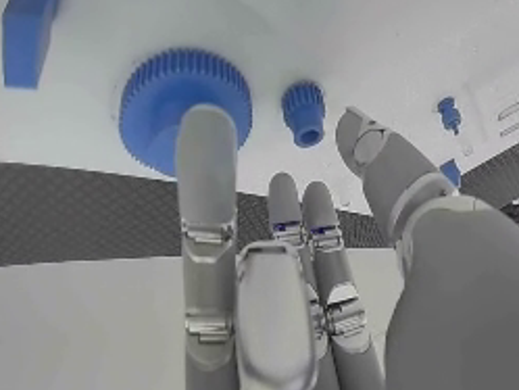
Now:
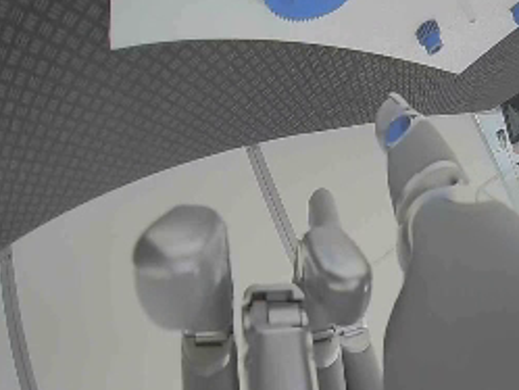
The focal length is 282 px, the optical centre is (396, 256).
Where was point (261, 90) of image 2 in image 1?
[152, 217]
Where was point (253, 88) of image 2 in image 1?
[143, 214]
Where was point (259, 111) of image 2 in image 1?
[153, 233]
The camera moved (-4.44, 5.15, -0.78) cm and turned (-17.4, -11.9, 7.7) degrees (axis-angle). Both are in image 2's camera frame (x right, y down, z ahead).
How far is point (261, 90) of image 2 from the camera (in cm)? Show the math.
Match in image 1: (152, 217)
Lens distortion: too large to triangulate
Depth by eye ≈ 19.8 cm
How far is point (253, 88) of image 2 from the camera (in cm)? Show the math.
Match in image 1: (143, 214)
Lens distortion: too large to triangulate
Depth by eye ≈ 18.9 cm
